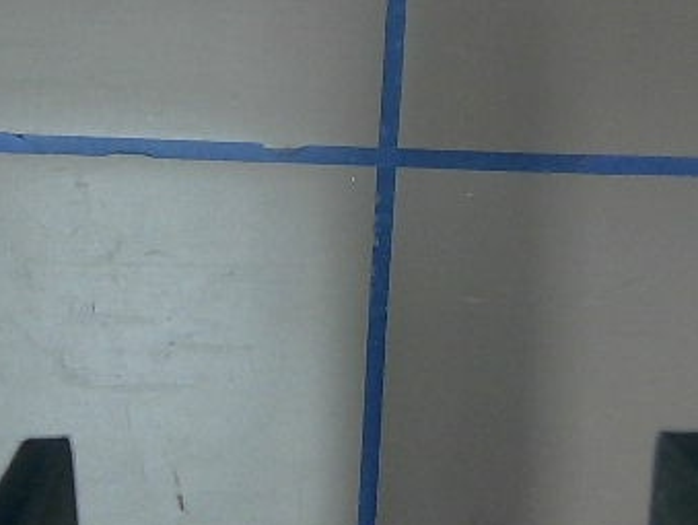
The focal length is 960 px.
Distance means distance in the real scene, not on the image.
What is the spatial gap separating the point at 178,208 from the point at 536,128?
188 millimetres

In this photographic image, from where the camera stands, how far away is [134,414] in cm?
51.6

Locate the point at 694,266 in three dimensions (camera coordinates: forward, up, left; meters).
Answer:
(0.513, -0.002, -0.180)

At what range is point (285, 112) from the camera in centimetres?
48.6

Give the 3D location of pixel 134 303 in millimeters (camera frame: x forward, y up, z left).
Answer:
(503, -22, 113)

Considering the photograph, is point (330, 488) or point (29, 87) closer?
point (29, 87)

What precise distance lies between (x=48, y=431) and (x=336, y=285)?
0.17m

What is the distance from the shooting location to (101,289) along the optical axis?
501 millimetres

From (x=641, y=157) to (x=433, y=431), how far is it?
18.0 centimetres

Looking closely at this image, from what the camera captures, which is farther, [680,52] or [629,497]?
[629,497]

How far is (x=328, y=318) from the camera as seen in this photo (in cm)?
51.0

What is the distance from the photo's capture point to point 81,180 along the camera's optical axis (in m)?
0.49

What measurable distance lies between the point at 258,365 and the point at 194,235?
0.08m

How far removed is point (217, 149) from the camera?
48.8cm

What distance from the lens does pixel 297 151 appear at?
49.0 cm

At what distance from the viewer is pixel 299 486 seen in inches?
20.83

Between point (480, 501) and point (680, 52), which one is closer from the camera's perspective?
point (680, 52)

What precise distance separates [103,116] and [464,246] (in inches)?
7.76

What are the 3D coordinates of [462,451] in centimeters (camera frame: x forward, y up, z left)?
(52.9, -10.2, -6.1)

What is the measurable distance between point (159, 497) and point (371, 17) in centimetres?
28.0

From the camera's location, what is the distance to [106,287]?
501 millimetres
